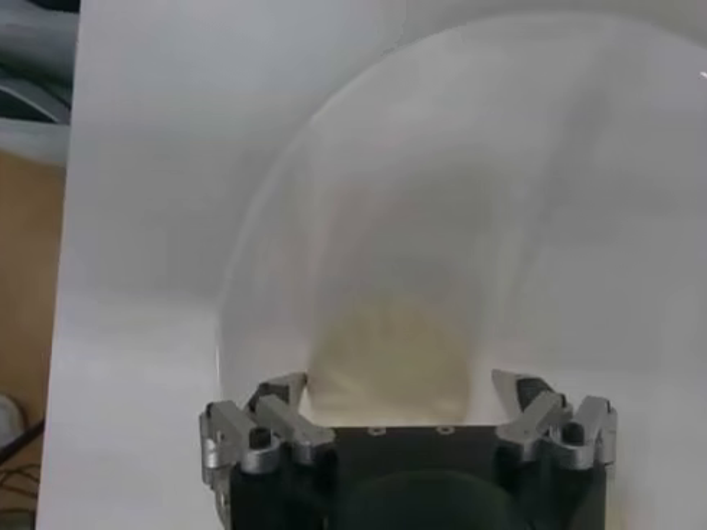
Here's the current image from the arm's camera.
[request] At what distance from the camera does the spot at (493, 344) appear, in m?
[reply] 0.232 m
[request] Estimate the camera's range to the spot at (69, 334). (Unit: m)
[reply] 0.247 m
[request] What distance is the spot at (341, 334) from the camera at, in m?
[reply] 0.235 m
